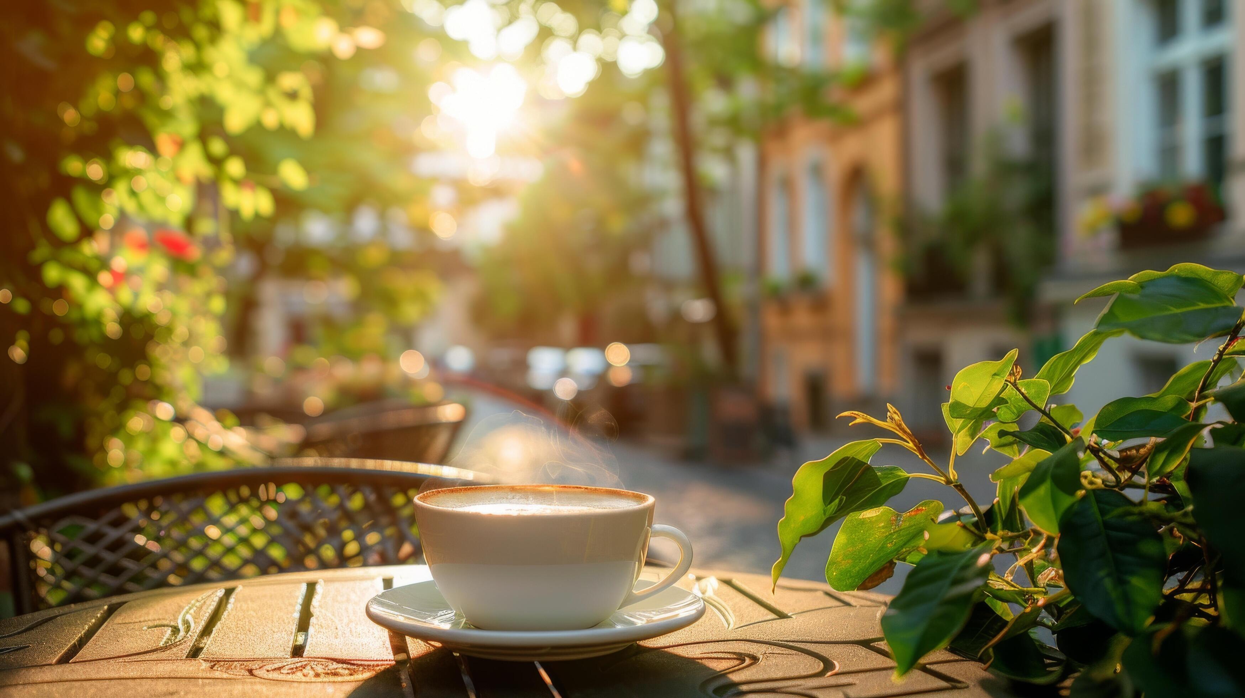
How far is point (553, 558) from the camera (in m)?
1.13
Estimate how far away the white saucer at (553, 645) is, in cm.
110.5
